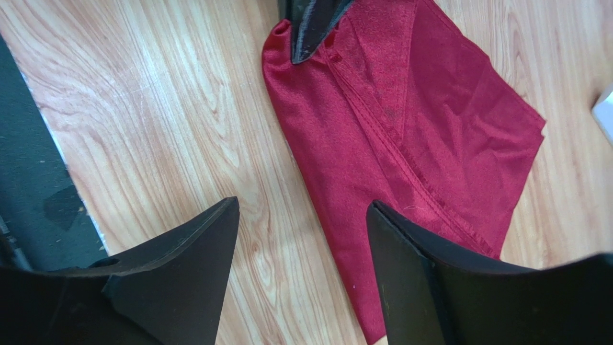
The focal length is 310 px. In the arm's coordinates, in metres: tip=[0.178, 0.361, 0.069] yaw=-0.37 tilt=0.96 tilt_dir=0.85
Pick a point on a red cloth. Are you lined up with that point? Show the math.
Red cloth: pixel (409, 127)
Spot straight below the gripper: (265, 198)
Gap right in the picture ≈ 0.116 m
Gap up in the picture ≈ 0.052 m
Picture right, in the arm's axes = (cos(yaw), sin(yaw)) = (cos(-0.37), sin(-0.37)) = (0.932, -0.362)
Picture up, in the arm's axes = (-sin(yaw), cos(yaw)) = (0.362, 0.932)
Move = gap right · picture right + gap up · picture up = 0.116 · (0.932, -0.362) + 0.052 · (0.362, 0.932) = (0.127, 0.006) m
Goal = tip + move = (0.178, 0.361) + (0.127, 0.006) = (0.305, 0.367) m
Length of the move = √(0.127² + 0.006²) = 0.127 m
Lined up (within 0.02 m)? 0.127 ≥ 0.02, so no
